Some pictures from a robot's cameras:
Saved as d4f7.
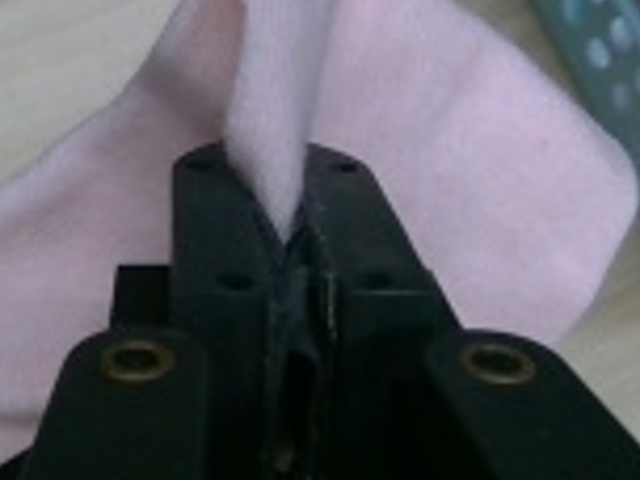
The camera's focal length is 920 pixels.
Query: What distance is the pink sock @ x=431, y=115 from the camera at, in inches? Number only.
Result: 5.8
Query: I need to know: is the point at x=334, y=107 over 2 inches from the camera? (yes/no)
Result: Yes.
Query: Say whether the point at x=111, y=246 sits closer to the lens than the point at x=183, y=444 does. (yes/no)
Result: No.
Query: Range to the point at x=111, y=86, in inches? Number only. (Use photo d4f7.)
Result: 10.8
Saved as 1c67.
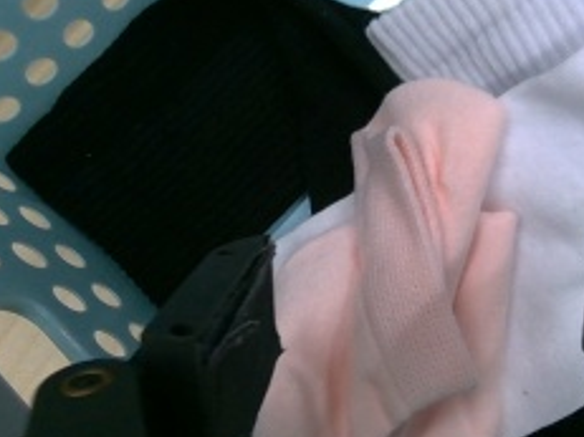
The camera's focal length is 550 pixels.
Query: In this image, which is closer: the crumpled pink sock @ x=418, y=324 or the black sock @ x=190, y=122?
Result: crumpled pink sock
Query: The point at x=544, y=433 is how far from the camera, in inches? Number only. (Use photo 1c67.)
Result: 5.3
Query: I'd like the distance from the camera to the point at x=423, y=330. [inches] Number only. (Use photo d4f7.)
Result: 3.3
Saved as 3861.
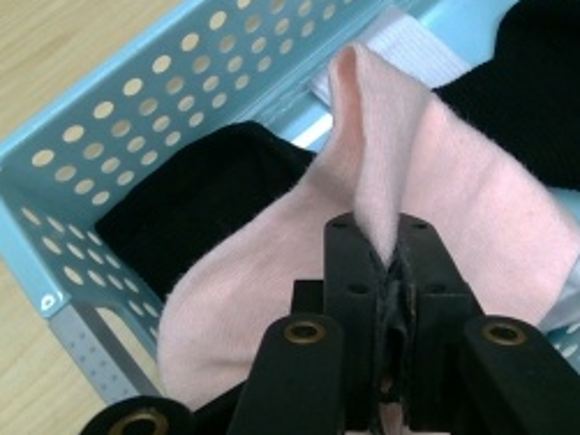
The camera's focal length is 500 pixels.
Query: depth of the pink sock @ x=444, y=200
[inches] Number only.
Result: 5.7
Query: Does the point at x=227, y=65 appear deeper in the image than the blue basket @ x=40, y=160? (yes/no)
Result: Yes.
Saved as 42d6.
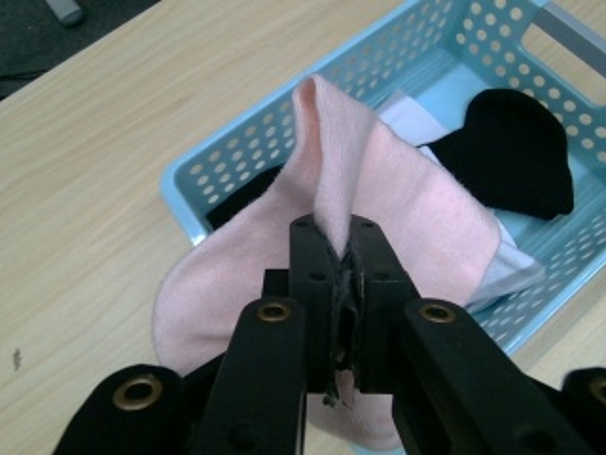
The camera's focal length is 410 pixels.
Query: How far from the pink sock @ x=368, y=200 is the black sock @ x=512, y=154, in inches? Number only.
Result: 9.1
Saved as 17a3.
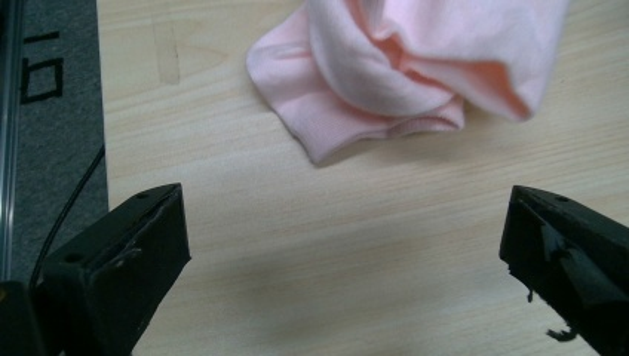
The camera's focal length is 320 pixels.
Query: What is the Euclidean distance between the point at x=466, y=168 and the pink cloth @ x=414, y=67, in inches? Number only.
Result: 2.1
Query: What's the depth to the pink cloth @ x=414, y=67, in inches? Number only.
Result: 4.3
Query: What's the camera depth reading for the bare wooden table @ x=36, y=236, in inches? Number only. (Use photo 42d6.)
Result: 13.2
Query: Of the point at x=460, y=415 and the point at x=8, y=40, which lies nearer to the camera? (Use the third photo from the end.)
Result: point at x=460, y=415
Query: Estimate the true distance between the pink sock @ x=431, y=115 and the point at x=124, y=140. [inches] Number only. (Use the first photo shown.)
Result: 2.0
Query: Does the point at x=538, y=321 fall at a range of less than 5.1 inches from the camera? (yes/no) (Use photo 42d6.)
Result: No.
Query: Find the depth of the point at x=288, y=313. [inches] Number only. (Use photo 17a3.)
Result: 4.9
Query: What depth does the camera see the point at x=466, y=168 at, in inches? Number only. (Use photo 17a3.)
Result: 5.4
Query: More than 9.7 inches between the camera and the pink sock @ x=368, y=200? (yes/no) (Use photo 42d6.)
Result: No.
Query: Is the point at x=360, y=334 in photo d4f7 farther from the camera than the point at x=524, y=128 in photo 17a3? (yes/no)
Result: No.
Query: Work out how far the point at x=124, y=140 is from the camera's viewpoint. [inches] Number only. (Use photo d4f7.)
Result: 5.1
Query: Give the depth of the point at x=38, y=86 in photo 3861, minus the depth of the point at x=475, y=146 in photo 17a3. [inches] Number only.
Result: 6.3
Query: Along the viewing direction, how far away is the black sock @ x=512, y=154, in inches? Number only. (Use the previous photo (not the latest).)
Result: 12.7
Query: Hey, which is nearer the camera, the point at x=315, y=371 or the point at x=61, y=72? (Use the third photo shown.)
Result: point at x=315, y=371
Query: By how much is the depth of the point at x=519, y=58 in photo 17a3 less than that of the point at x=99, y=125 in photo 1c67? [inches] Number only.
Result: 2.9
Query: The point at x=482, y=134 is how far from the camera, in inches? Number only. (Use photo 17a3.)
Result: 5.5
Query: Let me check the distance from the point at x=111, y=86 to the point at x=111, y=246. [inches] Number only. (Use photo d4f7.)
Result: 6.2
